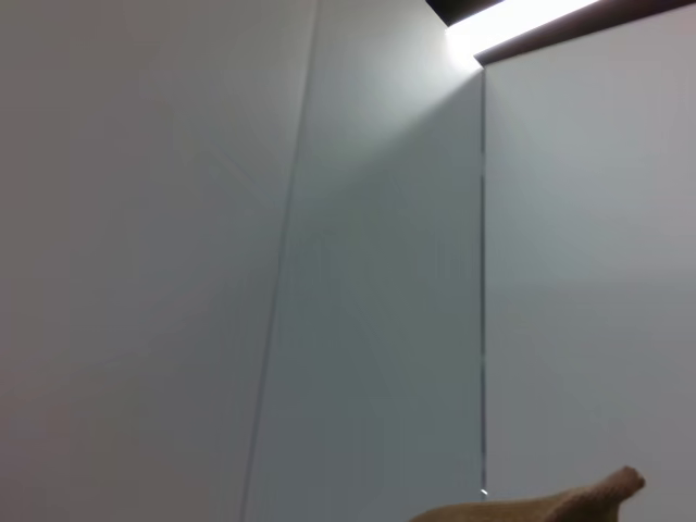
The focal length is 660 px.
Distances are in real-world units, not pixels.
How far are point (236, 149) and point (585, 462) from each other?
551 mm

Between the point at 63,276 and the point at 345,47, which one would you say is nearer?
the point at 63,276

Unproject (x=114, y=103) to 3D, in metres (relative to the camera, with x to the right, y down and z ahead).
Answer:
(-0.189, -0.134, 0.558)

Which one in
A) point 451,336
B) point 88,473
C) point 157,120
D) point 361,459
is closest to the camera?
point 88,473

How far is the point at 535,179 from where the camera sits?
0.988 metres

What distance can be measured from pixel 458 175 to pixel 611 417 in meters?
0.412

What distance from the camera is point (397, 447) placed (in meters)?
0.765

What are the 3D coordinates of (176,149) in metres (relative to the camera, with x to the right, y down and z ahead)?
(-0.148, -0.104, 0.601)

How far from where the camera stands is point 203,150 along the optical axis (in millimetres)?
627

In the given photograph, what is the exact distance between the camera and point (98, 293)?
516 millimetres

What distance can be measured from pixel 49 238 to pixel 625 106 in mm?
790

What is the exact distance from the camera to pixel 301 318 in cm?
69.2

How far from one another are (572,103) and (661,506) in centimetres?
56.9

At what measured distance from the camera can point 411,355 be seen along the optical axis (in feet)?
2.709

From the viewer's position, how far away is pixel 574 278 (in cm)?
89.6

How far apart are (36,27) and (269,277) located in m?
0.297

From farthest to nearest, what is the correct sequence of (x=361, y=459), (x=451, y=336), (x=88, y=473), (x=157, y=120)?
(x=451, y=336) → (x=361, y=459) → (x=157, y=120) → (x=88, y=473)

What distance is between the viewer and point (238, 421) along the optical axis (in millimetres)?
603

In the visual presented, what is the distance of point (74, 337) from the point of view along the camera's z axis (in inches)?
19.52

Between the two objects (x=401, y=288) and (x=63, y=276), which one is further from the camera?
(x=401, y=288)

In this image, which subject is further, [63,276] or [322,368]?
[322,368]

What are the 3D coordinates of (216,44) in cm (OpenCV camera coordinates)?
(-12.3, -21.9, 66.3)

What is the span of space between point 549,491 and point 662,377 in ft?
0.629
